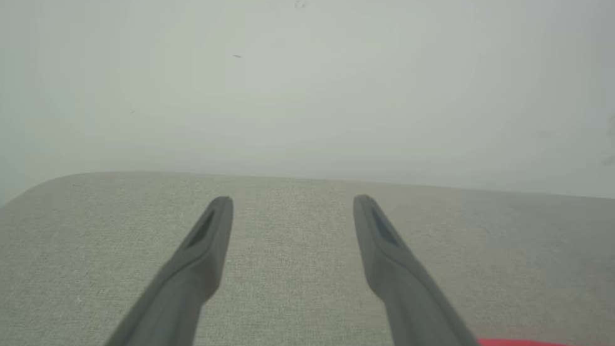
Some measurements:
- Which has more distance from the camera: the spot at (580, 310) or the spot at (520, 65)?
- Probably the spot at (520, 65).
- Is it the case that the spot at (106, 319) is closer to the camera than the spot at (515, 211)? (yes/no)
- Yes.
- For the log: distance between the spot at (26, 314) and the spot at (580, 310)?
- I get 49.6 centimeters.
